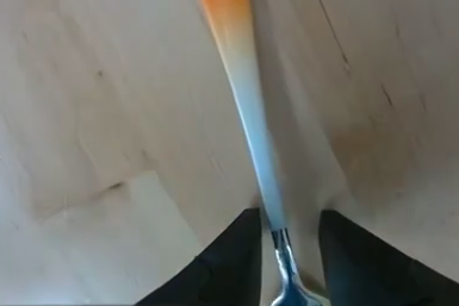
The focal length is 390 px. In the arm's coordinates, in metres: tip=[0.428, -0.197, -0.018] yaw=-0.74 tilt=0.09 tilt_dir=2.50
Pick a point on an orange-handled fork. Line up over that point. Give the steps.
Orange-handled fork: pixel (244, 98)
Spot straight below the gripper: (293, 226)
Gap right in the picture ≈ -0.011 m
Gap up in the picture ≈ 0.040 m
Picture right, in the arm's axes = (cos(yaw), sin(yaw)) = (cos(-0.74), sin(-0.74)) = (0.738, -0.674)
Picture up, in the arm's axes = (-sin(yaw), cos(yaw)) = (0.674, 0.738)
Move = gap right × picture right + gap up × picture up = -0.011 × (0.738, -0.674) + 0.040 × (0.674, 0.738) = (0.019, 0.037) m
New position = tip + move = (0.428, -0.197) + (0.019, 0.037) = (0.447, -0.160) m
Distance to move = √(0.019² + 0.037²) = 0.042 m
Already lined up (within 0.02 m)? 0.042 ≥ 0.02, so no
